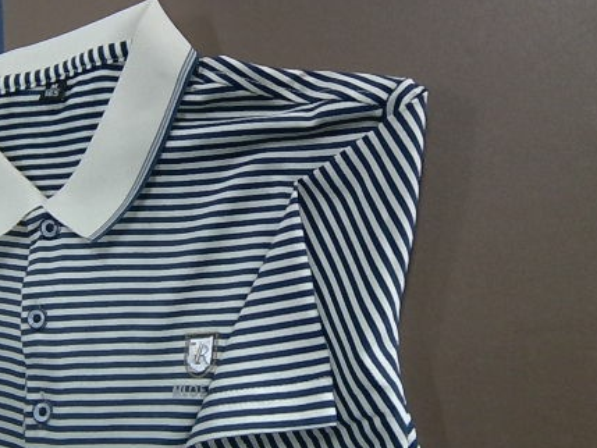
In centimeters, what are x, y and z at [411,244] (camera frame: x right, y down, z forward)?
(5.0, 0.9, 28.8)

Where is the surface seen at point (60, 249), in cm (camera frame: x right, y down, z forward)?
(-13.0, 1.4, 35.0)

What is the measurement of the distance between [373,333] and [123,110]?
0.177m

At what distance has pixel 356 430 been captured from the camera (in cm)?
28.4

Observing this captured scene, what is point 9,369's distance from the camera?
1.158 feet

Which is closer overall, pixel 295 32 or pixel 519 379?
pixel 519 379

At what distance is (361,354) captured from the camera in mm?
279

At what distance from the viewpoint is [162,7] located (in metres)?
0.340

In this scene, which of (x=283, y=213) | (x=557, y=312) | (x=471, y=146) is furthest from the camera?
(x=283, y=213)

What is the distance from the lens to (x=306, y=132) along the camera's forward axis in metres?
0.313

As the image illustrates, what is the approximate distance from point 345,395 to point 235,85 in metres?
0.158

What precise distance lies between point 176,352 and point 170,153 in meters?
0.102

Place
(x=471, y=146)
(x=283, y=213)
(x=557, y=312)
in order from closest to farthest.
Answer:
1. (x=557, y=312)
2. (x=471, y=146)
3. (x=283, y=213)

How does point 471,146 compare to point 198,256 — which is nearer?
point 471,146

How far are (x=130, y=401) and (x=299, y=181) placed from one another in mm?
142

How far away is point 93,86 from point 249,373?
0.582ft

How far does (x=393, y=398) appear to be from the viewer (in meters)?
0.277

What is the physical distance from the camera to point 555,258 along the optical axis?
0.277 metres

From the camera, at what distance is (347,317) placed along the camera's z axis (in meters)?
0.287

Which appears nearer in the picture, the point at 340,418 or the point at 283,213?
the point at 340,418

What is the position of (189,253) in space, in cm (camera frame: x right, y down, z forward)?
(-5.5, 1.5, 32.7)

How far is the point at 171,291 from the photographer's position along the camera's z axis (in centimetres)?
32.9

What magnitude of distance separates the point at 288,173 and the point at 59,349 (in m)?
0.154
